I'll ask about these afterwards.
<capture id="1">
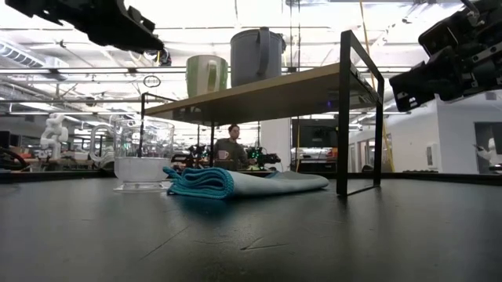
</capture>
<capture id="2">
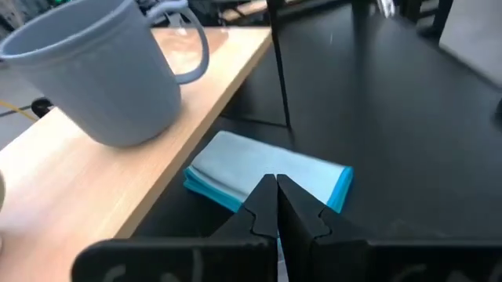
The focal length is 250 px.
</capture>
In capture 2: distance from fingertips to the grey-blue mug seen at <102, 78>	0.128 meters
